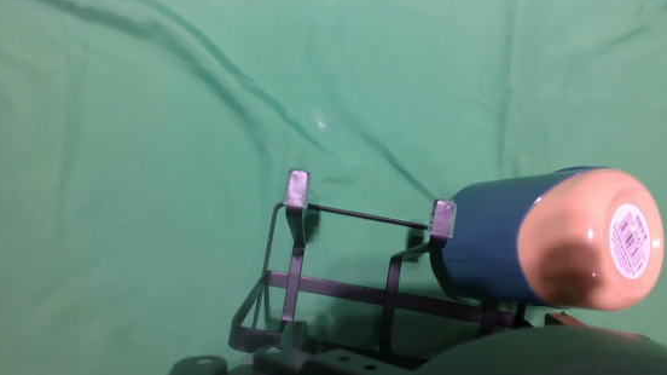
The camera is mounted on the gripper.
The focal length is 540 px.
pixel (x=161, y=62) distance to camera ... 43 centimeters
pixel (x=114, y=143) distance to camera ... 43 centimeters
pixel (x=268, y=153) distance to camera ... 43 centimeters
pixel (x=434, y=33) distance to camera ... 43 centimeters
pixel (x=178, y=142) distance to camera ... 43 centimeters
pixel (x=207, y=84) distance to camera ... 43 centimeters
